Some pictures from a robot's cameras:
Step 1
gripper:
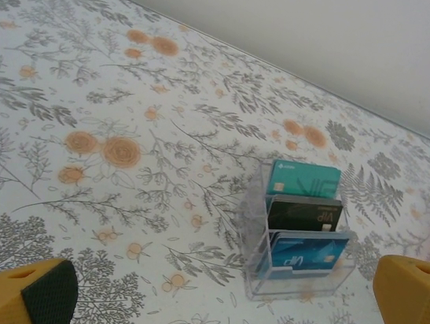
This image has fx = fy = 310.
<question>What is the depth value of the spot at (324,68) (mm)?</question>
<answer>roughly 592 mm</answer>
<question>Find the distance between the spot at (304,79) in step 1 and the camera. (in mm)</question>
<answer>roughly 558 mm</answer>
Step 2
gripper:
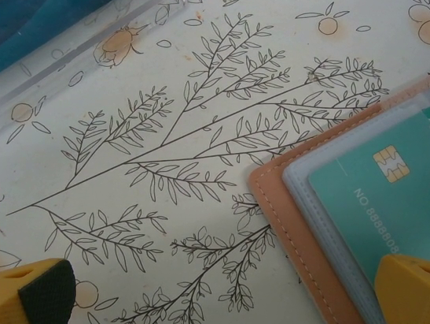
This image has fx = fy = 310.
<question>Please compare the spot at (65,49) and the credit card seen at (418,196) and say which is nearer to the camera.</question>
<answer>the credit card seen at (418,196)</answer>
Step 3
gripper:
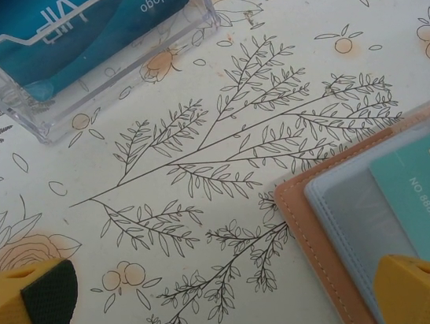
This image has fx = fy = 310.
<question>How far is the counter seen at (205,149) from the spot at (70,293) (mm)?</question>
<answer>roughly 77 mm</answer>
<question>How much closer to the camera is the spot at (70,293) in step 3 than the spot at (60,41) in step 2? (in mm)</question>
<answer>35 mm</answer>
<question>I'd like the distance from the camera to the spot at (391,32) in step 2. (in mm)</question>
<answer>roughly 127 mm</answer>
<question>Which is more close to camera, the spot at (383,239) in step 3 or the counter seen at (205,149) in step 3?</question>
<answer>the spot at (383,239) in step 3</answer>
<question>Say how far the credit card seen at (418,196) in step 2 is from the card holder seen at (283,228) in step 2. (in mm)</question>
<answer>roughly 45 mm</answer>
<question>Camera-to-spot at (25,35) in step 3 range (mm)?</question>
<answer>roughly 128 mm</answer>
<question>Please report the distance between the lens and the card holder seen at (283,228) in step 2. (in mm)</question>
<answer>roughly 108 mm</answer>
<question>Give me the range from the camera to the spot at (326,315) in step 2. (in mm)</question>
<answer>roughly 103 mm</answer>
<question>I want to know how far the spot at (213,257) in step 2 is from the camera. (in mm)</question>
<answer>roughly 112 mm</answer>
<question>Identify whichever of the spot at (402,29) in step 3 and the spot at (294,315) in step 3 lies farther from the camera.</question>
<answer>the spot at (402,29) in step 3</answer>
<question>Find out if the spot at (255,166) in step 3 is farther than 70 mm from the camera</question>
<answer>yes</answer>
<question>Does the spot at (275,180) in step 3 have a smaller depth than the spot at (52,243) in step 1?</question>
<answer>yes</answer>
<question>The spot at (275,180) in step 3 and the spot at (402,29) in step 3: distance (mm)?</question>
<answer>roughly 96 mm</answer>
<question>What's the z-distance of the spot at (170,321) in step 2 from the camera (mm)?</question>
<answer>roughly 108 mm</answer>
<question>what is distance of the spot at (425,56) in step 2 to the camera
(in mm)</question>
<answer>roughly 123 mm</answer>
